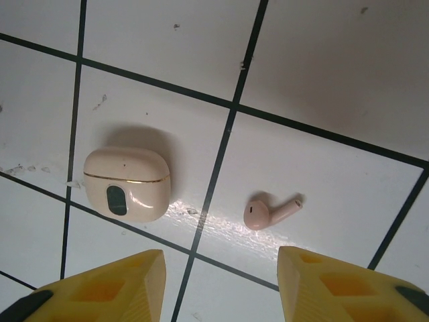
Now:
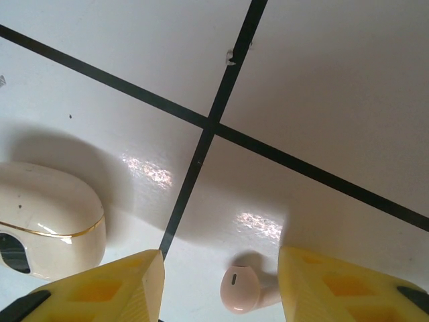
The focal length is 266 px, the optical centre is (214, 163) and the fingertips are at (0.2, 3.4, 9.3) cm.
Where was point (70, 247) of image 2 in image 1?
[153, 190]
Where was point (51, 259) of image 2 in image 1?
[141, 200]
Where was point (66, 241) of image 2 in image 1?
[151, 186]
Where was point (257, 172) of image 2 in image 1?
[265, 133]
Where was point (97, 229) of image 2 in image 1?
[167, 180]
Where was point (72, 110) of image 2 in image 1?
[148, 109]
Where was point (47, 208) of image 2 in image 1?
[140, 165]
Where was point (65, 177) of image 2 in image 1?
[146, 149]
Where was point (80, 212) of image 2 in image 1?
[158, 168]
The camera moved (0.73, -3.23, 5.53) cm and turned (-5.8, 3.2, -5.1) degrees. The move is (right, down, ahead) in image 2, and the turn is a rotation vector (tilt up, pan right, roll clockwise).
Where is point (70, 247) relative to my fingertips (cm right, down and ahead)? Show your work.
Same point in image 1: (153, 190)
Lens distortion: small
Without the rotation = (153, 190) rotated by (5.8, -3.2, 5.1) degrees = (136, 157)
Parallax in y = 157 - 247 = -90 px
Pixels from centre = 157 - 163 = -6 px
Depth = (focal length * move down - pixels from centre * move ahead) / parallax = (266 * (-3.23) - (-6) * 5.53) / (-90) = (-859.18 - (-33.18)) / (-90) = -826 / (-90) = 9.2 cm
Right of the camera = (x - centre x) * depth / focal length = (70 - 214) * 9.2 / 266 = -5.0 cm
Down from the camera = (y - centre y) * depth / focal length = (247 - 163) * 9.2 / 266 = 2.9 cm
From the fingertips = (right, down, depth) - fingertips = (-5.0, 2.9, 9.2) - (0.2, 3.4, 9.3) = (-5.2, -0.5, -0.1) cm
If I closed now, would that point be between the fingertips? no
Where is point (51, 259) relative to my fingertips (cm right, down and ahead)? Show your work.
Same point in image 1: (141, 200)
Lens distortion: small
Without the rotation = (141, 200) rotated by (5.8, -3.2, 5.1) degrees = (124, 166)
Parallax in y = 166 - 259 = -93 px
Pixels from centre = 166 - 163 = 3 px
Depth = (focal length * move down - pixels from centre * move ahead) / parallax = (266 * (-3.23) - 3 * 5.53) / (-93) = (-859.18 - 16.59) / (-93) = -875.77 / (-93) = 9.4 cm
Right of the camera = (x - centre x) * depth / focal length = (51 - 214) * 9.4 / 266 = -5.8 cm
Down from the camera = (y - centre y) * depth / focal length = (259 - 163) * 9.4 / 266 = 3.4 cm
From the fingertips = (right, down, depth) - fingertips = (-5.8, 3.4, 9.4) - (0.2, 3.4, 9.3) = (-6.0, 0.0, 0.1) cm
If I closed now, would that point be between the fingertips? no
